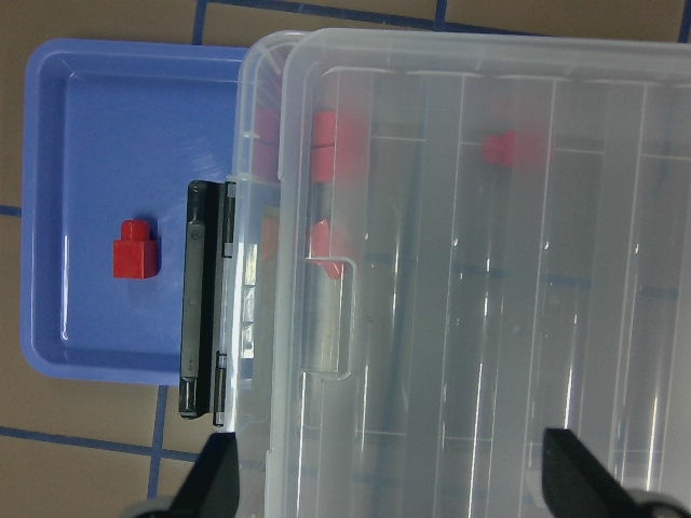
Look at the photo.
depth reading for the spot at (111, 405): 20.4 in.
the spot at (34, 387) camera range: 20.4 in.
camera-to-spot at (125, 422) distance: 20.5 in.
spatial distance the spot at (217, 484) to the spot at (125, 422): 18.0 in.
